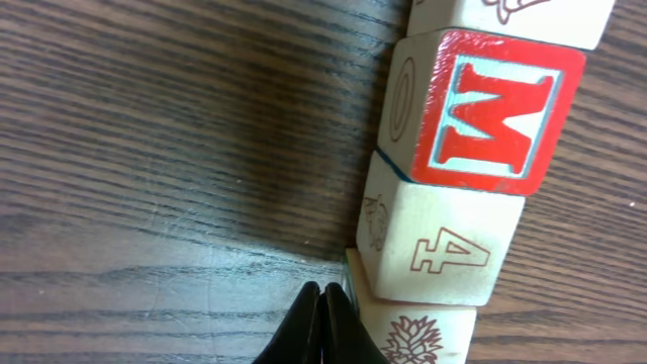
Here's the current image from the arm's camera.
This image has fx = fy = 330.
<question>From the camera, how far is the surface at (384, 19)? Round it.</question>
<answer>Maybe 9 centimetres.</answer>
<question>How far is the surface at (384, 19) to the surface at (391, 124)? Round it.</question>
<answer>I'd say 3 centimetres.</answer>
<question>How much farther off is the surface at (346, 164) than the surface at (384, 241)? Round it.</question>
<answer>Looks like 2 centimetres.</answer>
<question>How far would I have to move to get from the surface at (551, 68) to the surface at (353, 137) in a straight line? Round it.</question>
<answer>Just about 5 centimetres.</answer>
